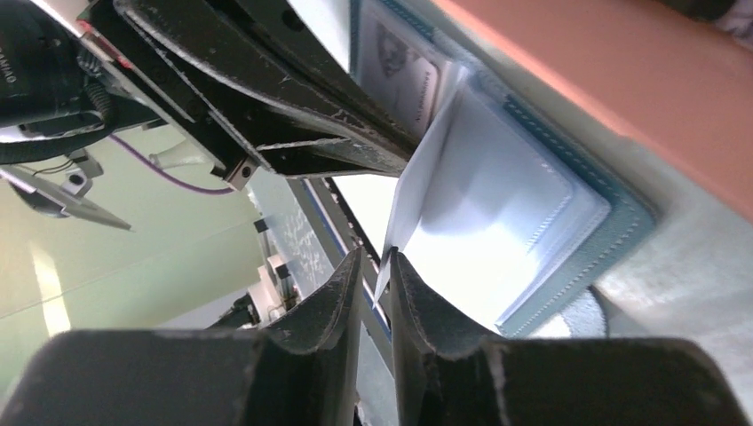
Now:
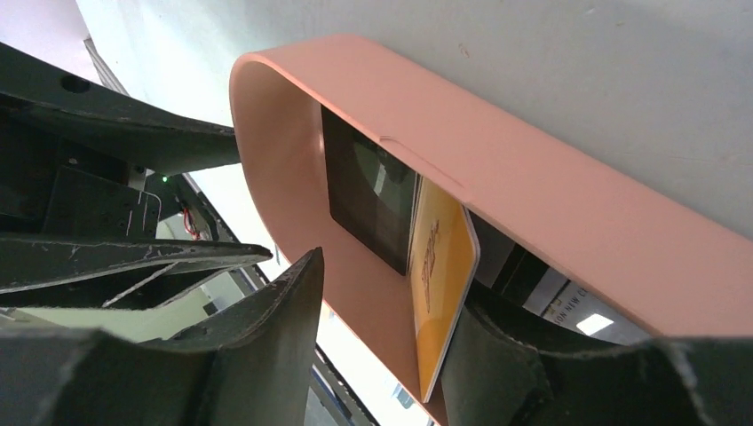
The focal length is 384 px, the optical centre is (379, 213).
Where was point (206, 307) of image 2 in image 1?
[257, 224]
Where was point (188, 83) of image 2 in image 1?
out of view
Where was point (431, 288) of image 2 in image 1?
moved
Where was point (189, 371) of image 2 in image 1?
on the gripper
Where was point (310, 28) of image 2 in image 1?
out of view
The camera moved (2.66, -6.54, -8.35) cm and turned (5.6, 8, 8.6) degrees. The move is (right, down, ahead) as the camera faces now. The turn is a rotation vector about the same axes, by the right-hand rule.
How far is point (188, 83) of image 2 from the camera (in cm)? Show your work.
Match in image 1: out of view, so can't triangulate
Depth ~ 31.2 cm
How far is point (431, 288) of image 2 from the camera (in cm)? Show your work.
Match in image 1: it moved, so can't triangulate
Depth ~ 11.1 cm
